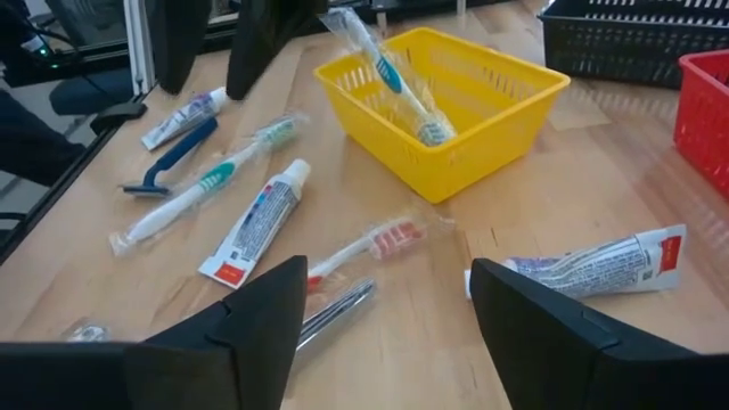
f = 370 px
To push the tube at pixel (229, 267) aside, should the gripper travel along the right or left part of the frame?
Left

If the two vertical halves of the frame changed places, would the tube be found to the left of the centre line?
No

